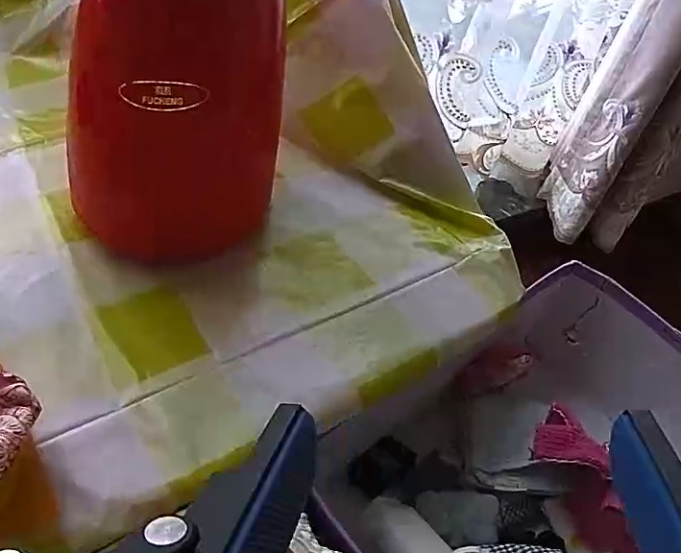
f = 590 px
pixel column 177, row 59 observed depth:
26.4 cm
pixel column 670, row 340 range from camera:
43.1 cm
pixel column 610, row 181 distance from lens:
118.1 cm
